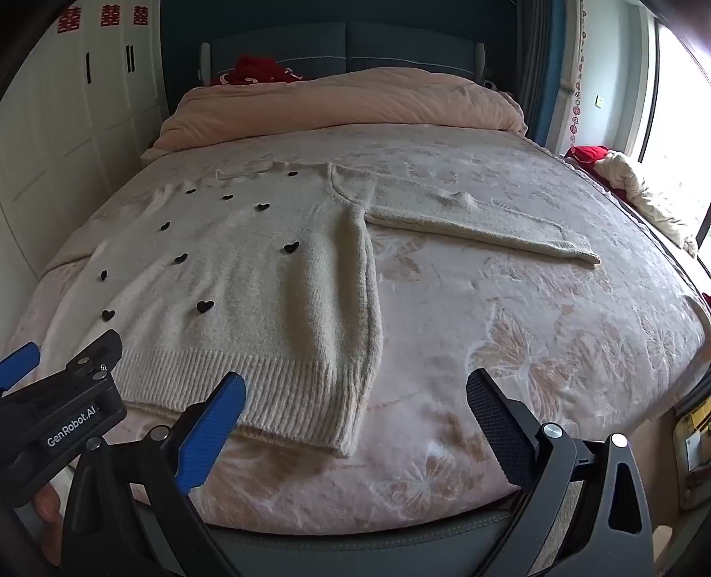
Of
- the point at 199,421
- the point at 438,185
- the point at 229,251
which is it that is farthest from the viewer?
the point at 438,185

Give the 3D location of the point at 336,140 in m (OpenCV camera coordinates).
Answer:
(-0.066, -0.478, 0.740)

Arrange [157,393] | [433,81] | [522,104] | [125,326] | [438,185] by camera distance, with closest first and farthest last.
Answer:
[157,393], [125,326], [438,185], [433,81], [522,104]

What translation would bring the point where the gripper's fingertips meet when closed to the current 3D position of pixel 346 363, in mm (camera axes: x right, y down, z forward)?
(-10, 17, 94)

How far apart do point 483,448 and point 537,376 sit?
9.4cm

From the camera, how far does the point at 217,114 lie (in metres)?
0.772

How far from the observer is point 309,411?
19.4 cm

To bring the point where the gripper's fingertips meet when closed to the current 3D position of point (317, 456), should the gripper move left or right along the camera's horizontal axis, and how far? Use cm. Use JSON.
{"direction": "left", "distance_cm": 3.2}

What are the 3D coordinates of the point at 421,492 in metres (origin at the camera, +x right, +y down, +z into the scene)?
(0.046, 0.143, 0.163)

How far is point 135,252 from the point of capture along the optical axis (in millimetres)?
342

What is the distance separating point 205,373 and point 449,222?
1.184ft

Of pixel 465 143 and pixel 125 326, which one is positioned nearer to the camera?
pixel 125 326

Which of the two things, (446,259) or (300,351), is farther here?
(446,259)

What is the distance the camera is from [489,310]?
281mm

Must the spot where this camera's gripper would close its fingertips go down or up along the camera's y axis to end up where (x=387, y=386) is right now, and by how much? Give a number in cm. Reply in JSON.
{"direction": "down", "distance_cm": 3.8}

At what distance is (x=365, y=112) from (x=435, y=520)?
1.161 m

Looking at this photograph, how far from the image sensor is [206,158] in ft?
2.269

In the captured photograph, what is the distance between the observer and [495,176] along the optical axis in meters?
0.599

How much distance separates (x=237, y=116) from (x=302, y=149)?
1.291 feet

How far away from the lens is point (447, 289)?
0.303 m

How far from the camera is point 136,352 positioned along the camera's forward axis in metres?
0.217

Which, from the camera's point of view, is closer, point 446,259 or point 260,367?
point 260,367

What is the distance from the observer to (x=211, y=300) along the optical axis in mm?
274

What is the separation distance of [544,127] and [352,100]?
1.534 meters

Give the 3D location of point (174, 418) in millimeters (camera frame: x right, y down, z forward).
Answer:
(-158, 104, 183)

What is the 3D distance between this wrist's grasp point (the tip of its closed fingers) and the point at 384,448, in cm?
10.0

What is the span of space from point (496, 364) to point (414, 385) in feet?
0.276
